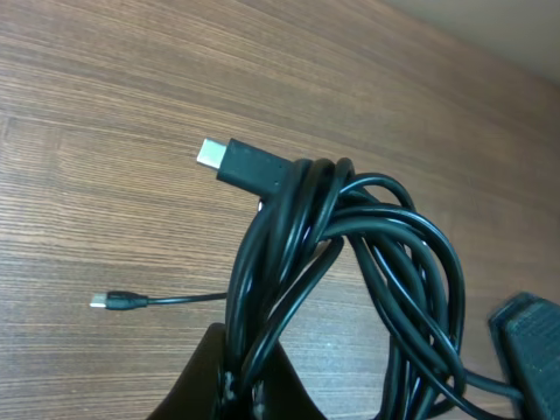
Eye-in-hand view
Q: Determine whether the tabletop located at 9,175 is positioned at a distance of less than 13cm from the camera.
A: No.
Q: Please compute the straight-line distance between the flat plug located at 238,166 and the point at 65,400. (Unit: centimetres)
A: Approximately 24.5cm.
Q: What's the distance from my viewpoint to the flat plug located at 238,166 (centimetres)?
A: Approximately 9.3cm.
